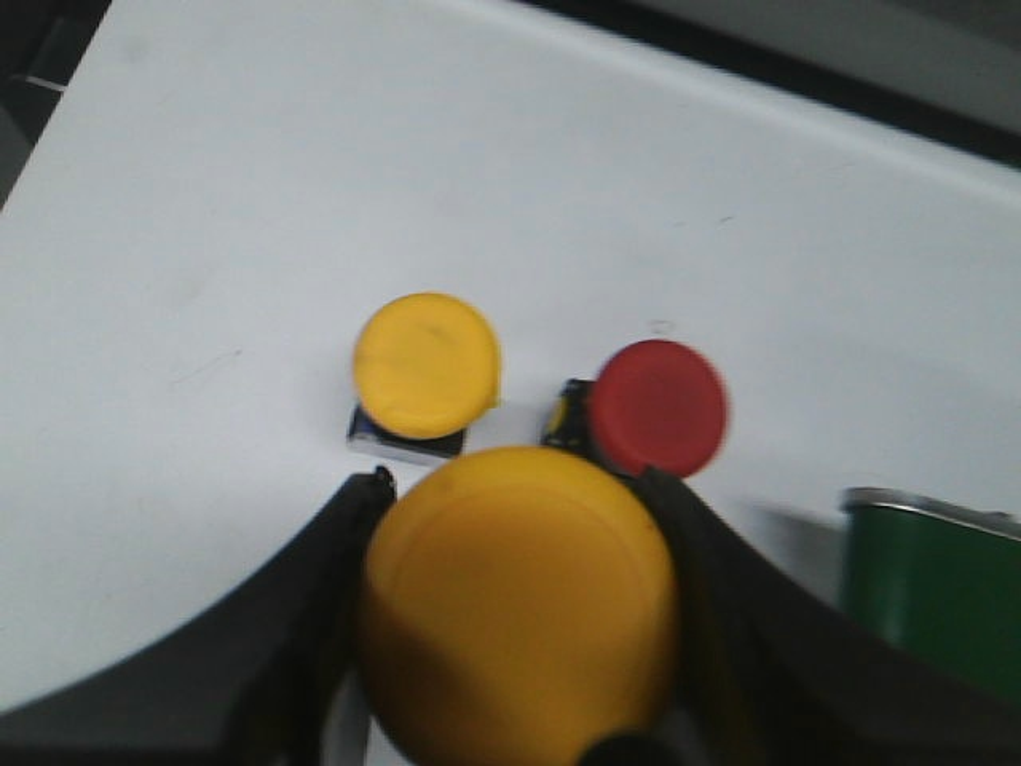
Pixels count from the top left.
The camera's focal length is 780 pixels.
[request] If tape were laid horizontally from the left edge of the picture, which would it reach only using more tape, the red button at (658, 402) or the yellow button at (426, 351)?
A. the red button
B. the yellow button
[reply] A
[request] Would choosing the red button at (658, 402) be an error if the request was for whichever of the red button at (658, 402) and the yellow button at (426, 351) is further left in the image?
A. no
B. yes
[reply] B
